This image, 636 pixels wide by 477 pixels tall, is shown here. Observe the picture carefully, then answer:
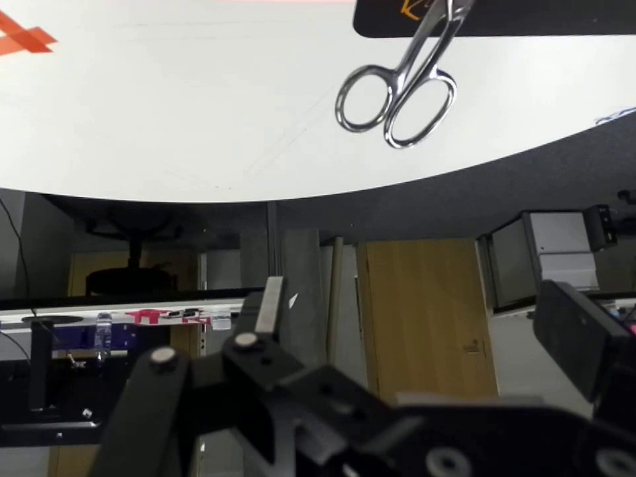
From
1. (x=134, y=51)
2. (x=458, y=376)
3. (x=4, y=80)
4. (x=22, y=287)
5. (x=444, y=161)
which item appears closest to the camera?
(x=134, y=51)

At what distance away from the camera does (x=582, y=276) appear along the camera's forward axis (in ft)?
10.613

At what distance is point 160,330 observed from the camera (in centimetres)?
258.0

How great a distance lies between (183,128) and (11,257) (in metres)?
2.091

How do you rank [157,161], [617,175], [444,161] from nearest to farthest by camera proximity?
[157,161] < [444,161] < [617,175]

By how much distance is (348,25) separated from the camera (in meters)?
0.365

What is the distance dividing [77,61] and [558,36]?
0.415 meters

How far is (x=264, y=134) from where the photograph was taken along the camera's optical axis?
53.2cm

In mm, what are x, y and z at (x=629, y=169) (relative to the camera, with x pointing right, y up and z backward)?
(1849, 411, -2677)

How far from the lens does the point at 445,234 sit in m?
3.830

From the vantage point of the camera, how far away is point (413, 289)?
383.5 cm

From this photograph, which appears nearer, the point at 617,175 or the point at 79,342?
the point at 79,342

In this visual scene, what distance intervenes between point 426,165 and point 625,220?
3.592m

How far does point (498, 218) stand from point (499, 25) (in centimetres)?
335.8

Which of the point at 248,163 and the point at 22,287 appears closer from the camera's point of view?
the point at 248,163

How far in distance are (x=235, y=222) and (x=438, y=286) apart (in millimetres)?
1835

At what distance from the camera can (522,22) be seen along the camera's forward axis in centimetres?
37.1

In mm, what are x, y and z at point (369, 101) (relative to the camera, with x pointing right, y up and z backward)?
(54, 144, -477)

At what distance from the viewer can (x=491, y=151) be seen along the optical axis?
613 mm

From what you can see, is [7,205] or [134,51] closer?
[134,51]

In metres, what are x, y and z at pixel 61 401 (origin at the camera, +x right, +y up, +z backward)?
(-1.128, -0.716, -2.006)

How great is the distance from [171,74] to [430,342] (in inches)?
142.72

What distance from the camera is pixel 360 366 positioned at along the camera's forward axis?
12.013 feet
